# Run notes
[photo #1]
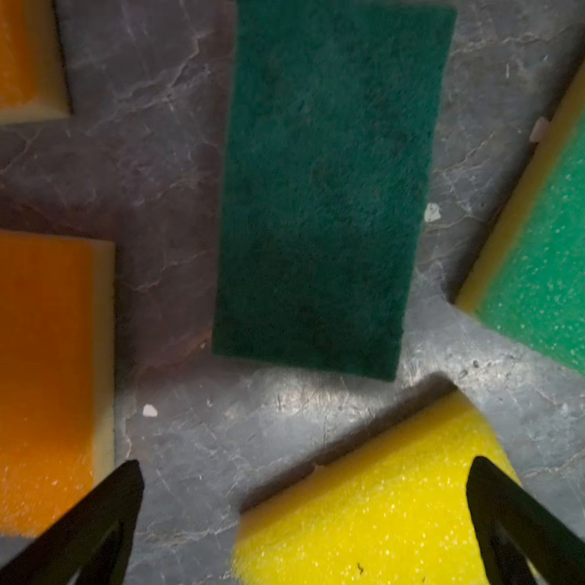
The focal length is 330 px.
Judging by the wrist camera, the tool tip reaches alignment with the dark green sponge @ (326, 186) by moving up.
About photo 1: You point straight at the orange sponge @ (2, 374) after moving 0.113 m left and 0.006 m up.
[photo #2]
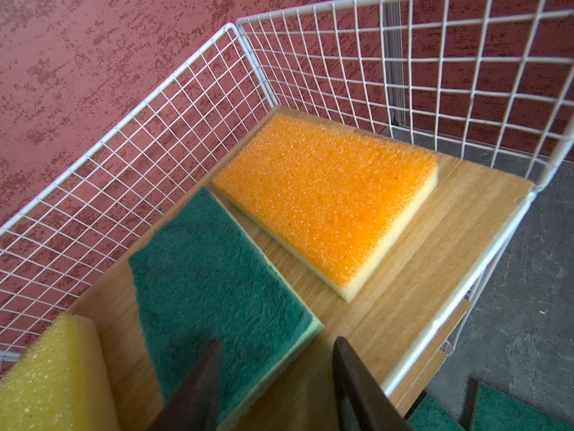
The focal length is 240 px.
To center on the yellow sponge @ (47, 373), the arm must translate left.
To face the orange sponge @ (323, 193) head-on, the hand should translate 0.025 m right and 0.041 m up.
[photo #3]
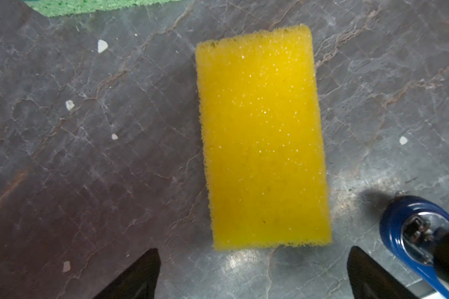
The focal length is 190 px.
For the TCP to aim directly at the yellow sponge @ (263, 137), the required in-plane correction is 0.007 m right and 0.043 m up.
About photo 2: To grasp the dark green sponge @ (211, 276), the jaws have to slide left.
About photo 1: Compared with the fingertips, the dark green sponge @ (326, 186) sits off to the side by 0.009 m right.
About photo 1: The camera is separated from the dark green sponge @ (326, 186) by 0.110 m.
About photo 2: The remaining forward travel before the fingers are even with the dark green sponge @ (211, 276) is 0.034 m.
